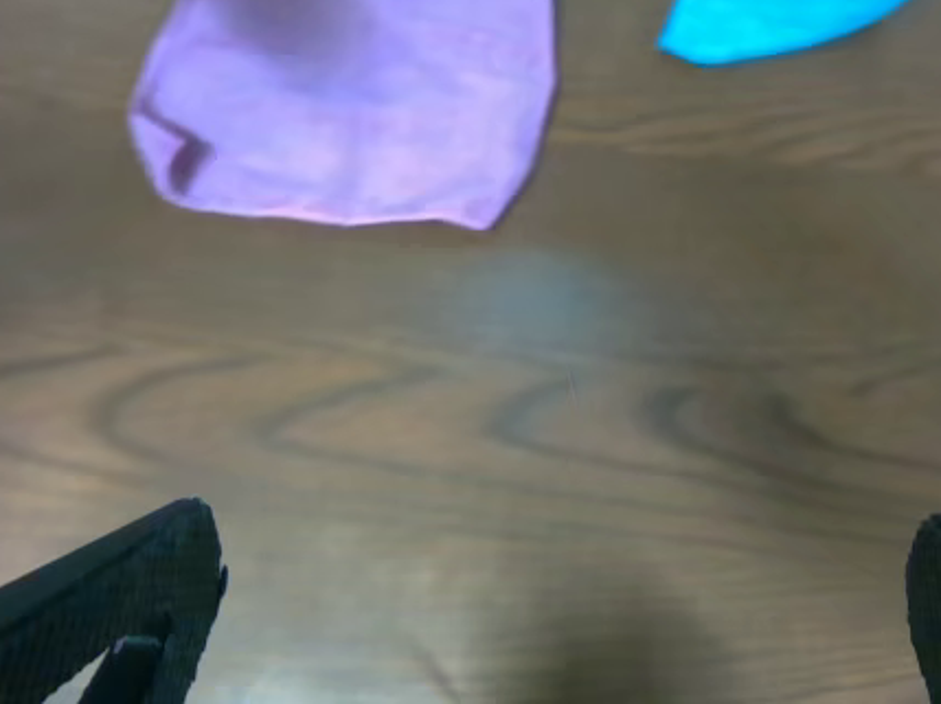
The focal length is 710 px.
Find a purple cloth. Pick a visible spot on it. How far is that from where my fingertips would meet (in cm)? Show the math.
Where the fingertips would meet: pixel (558, 567), depth ≈ 9.5 cm
Purple cloth: pixel (349, 82), depth ≈ 52.8 cm
Forward = object depth − fingertip depth = 52.8 − 9.5 = 43.3 cm
Right of the fingertips ≈ -15.6 cm
Down from the fingertips ≈ -20.1 cm
Distance = √(forward² + right² + down²) = √(43.3² + (-15.6)² + (-20.1)²) = 50.2 cm
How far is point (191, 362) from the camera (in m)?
0.434
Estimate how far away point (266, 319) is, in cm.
44.8
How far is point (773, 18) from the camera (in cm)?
56.0
